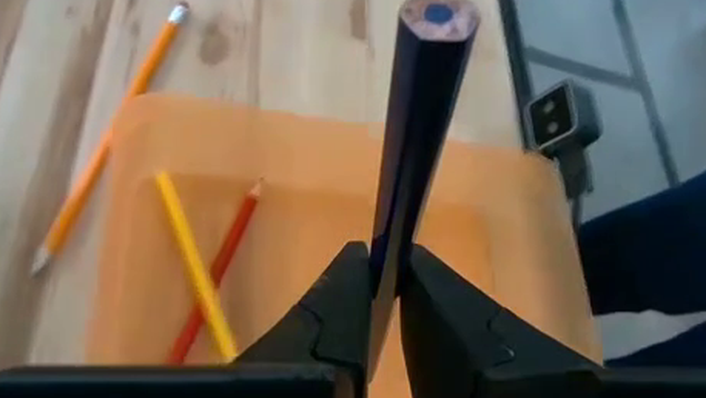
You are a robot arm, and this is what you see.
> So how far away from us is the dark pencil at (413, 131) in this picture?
67 mm.
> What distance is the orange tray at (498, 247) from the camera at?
352 mm.
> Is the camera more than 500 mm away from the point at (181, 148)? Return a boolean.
False
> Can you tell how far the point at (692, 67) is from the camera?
2318 mm.
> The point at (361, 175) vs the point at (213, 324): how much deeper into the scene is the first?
51 mm.
